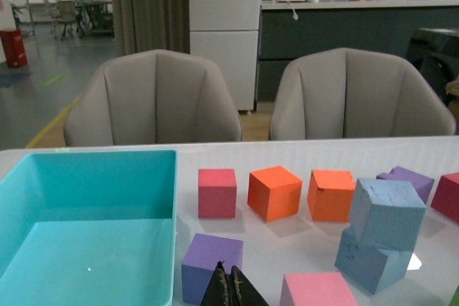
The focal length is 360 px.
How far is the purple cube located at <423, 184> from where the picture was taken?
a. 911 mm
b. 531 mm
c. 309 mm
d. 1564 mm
b
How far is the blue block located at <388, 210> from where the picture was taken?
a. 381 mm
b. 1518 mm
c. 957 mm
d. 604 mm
a
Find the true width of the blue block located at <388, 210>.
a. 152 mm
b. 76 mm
b
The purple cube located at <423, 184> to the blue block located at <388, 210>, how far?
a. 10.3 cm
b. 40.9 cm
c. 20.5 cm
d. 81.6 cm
c
